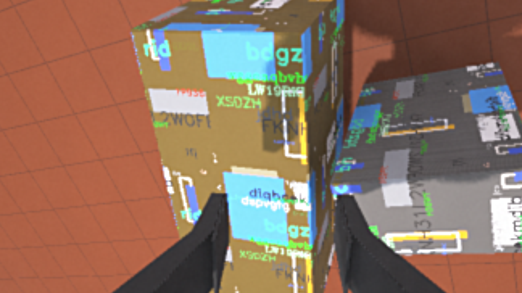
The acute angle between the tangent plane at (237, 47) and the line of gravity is 90°.
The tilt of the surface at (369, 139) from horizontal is 90°.
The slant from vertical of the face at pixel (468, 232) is 90°.
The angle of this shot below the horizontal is 54°.
